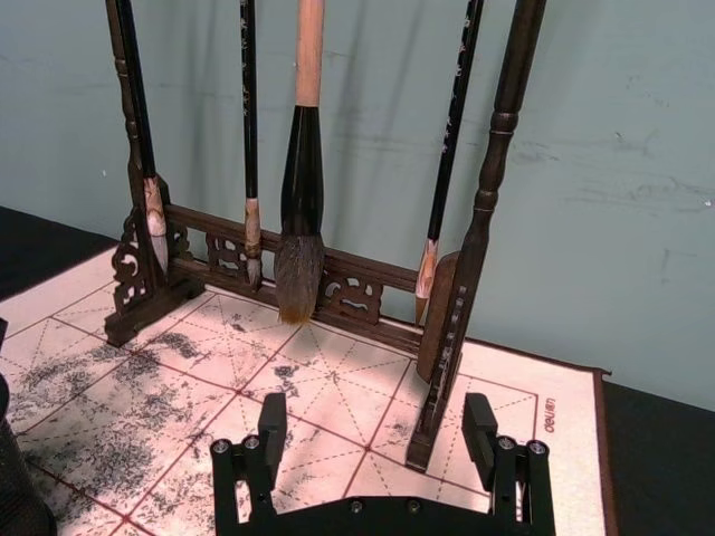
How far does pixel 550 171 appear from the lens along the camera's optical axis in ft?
1.05

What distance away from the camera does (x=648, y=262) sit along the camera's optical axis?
324 millimetres

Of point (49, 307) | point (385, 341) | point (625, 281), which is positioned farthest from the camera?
point (49, 307)

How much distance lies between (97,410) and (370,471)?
18.8 cm

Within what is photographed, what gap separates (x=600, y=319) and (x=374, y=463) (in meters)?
0.22

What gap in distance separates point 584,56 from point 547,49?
23 millimetres

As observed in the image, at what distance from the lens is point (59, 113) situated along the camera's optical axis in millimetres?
471

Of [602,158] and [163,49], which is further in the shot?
[163,49]

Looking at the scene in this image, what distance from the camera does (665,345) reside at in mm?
345

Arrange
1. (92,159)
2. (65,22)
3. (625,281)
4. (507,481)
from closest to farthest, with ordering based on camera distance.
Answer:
(507,481)
(625,281)
(65,22)
(92,159)

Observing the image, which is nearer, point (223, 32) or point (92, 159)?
point (223, 32)

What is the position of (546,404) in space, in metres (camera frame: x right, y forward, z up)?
(0.142, 0.324, -0.101)

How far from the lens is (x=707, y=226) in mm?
301

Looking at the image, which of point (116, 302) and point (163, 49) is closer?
point (116, 302)

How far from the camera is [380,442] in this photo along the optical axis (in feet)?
0.95

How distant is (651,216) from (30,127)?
619mm

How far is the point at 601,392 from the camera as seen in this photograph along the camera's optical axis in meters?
0.34

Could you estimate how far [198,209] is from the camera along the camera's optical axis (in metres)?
0.46

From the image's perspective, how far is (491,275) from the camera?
1.219ft

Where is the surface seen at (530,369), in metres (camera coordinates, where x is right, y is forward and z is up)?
(0.143, 0.359, -0.083)

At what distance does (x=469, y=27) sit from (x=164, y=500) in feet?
0.95

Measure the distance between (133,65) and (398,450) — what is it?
0.30 metres

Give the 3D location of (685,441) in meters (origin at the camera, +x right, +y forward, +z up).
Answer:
(0.230, 0.304, -0.121)
